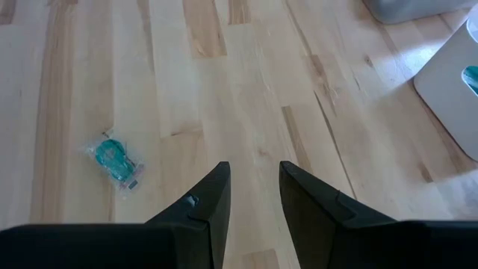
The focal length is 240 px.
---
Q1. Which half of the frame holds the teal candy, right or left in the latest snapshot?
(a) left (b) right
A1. a

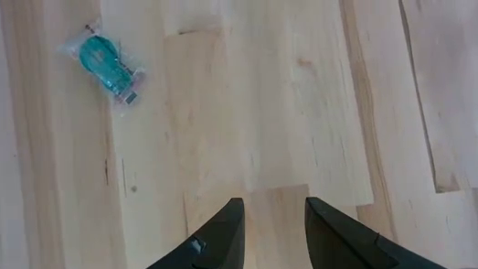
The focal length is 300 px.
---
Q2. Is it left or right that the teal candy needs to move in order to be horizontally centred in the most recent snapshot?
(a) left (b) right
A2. b

